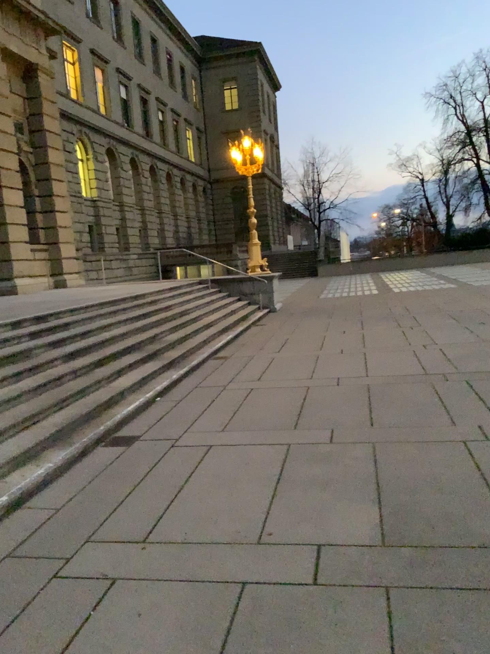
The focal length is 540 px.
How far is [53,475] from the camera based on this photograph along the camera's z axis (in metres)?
4.55

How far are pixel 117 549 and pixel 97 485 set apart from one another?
1.07 metres

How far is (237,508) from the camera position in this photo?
3.74 m

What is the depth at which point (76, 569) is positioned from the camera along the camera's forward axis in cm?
315

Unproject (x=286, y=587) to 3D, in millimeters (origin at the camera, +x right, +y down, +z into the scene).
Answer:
(217, 1385, 2812)

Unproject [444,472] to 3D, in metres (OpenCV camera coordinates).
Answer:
(1.46, 1.12, 3.97)

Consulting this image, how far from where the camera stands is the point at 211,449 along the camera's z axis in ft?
16.1

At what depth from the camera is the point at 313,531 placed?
3.35m

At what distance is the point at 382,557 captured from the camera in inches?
118

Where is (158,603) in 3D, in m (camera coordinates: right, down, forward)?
(-0.44, 1.45, 2.79)

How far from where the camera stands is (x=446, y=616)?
2.49m

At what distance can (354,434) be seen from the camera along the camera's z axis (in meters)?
4.92

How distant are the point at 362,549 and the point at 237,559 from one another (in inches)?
28.2

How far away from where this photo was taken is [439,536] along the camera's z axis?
3.15m
